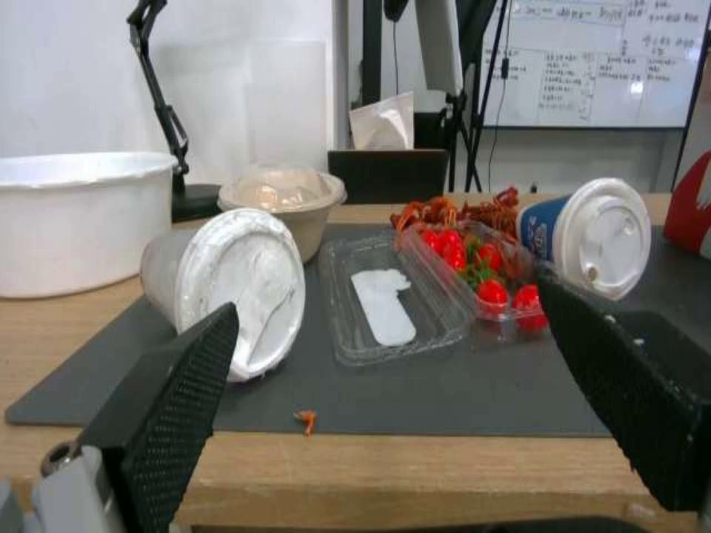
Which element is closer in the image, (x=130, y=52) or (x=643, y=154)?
(x=130, y=52)

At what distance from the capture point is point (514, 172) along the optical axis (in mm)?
2781

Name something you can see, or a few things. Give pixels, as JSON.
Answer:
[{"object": "clear lidded cup", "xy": [230, 288]}]

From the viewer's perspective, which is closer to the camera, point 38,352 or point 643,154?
point 38,352

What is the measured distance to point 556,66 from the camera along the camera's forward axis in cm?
234.1

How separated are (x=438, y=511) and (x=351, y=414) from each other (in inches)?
2.55

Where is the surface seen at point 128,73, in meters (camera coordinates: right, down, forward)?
(-0.469, -0.305, 0.741)

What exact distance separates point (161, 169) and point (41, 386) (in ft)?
0.695

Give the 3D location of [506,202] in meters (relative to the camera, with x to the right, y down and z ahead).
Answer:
(0.269, -0.089, 0.636)

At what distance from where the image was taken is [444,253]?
38.6cm

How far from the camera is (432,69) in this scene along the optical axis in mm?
1444

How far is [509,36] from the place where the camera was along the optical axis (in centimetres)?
228.7

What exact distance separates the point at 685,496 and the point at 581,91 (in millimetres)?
2897

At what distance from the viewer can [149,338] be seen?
0.295m

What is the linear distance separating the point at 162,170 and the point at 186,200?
221mm

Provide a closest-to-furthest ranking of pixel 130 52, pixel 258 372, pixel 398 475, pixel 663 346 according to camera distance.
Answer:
pixel 663 346 → pixel 398 475 → pixel 258 372 → pixel 130 52

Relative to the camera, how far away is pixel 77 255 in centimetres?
35.3

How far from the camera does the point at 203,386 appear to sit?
93mm
